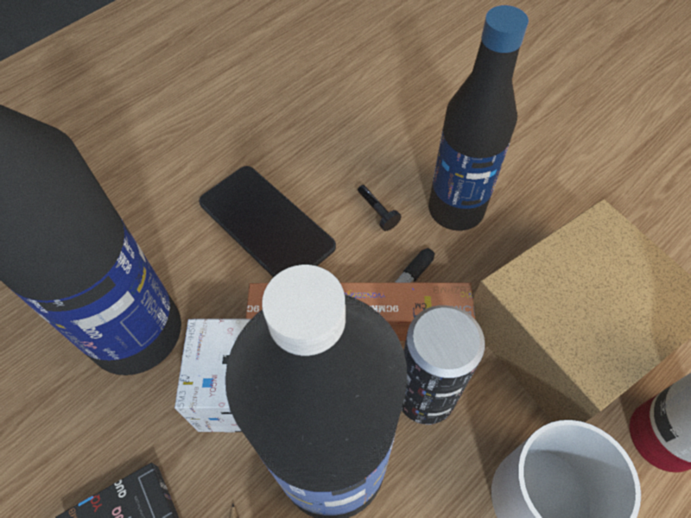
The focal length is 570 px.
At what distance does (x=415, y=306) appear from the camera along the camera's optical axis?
49.9 cm

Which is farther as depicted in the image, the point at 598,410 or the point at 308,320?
the point at 598,410

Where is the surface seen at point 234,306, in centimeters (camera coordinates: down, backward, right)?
(4.6, -55.2, -10.7)

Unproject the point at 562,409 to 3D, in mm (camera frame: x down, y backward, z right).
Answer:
(123, -466, 177)

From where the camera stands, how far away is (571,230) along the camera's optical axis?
495mm

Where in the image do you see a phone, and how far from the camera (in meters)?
(266, 222), 0.590 meters

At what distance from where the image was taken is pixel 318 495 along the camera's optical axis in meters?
0.335

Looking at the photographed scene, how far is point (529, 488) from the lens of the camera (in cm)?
46.3

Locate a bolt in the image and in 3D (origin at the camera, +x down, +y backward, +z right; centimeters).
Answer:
(386,217), at (-4.2, -57.5, 4.1)

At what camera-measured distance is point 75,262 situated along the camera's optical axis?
36.4 centimetres

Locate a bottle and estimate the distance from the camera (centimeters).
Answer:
(478, 125), 46.5 centimeters

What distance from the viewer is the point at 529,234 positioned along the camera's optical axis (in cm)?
58.8

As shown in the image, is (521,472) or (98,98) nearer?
(521,472)

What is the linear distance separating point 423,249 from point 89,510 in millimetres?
364

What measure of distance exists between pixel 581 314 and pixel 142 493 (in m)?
0.374

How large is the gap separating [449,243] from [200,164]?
11.34 inches

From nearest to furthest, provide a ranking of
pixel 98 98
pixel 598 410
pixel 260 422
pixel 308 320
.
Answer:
pixel 308 320 → pixel 260 422 → pixel 598 410 → pixel 98 98

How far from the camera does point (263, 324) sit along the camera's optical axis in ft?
0.799

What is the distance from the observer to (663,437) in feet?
1.439

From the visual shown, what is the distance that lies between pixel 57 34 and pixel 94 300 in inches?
20.45
